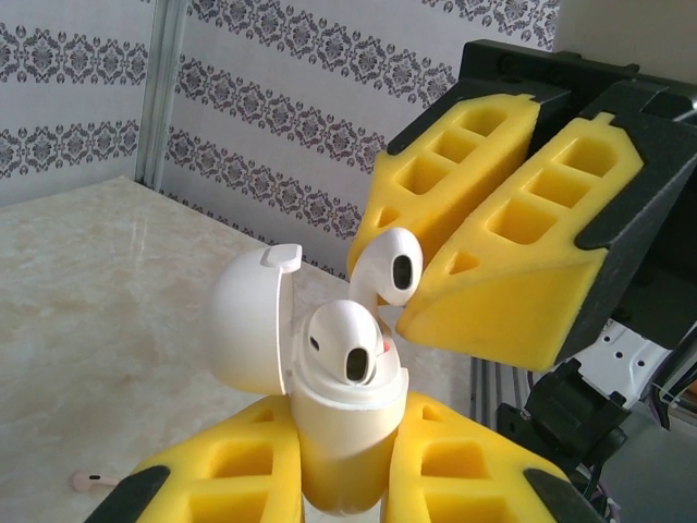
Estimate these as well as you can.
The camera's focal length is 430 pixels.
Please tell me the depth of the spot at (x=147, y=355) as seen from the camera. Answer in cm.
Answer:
46.1 cm.
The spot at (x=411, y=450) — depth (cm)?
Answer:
6.8 cm.
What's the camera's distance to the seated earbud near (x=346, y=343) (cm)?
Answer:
7.0 cm.
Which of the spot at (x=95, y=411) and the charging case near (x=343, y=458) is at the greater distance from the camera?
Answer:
The spot at (x=95, y=411).
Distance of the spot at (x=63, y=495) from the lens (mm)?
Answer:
320 mm.
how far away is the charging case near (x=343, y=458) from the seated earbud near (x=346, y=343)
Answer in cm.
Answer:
2.0 cm.
